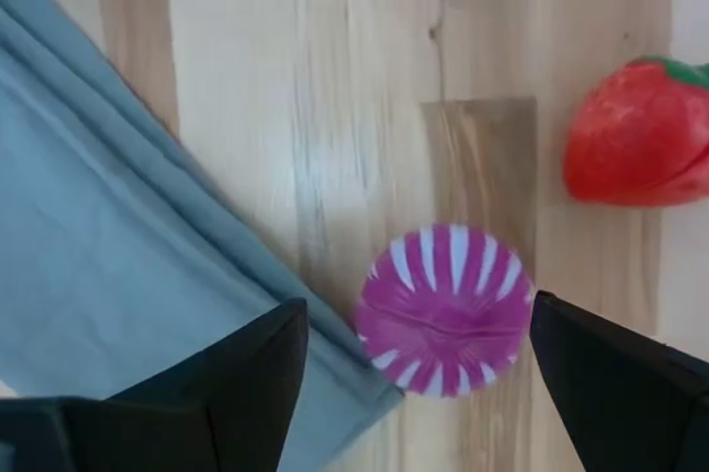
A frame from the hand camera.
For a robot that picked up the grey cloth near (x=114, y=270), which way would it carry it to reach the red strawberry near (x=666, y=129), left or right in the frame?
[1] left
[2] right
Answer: 2
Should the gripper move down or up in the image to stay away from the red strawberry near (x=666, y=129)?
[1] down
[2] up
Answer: 1
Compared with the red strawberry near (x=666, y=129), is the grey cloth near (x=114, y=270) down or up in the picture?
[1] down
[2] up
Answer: 1
